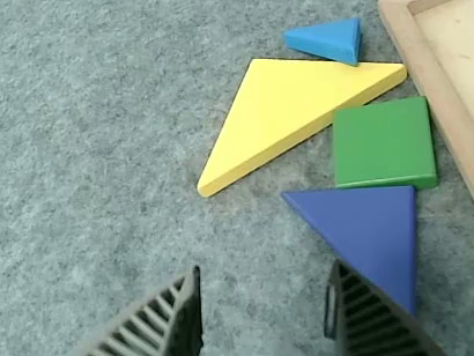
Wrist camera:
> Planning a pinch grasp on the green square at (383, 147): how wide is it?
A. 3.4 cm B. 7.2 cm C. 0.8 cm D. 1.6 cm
A.
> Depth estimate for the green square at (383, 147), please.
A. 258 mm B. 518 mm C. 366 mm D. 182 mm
D.
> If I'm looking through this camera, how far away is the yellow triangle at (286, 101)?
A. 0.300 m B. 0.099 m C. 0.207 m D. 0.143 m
C.
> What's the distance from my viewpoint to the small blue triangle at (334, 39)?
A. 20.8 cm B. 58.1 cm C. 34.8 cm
A.
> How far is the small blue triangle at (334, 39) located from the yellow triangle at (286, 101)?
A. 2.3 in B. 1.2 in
B.
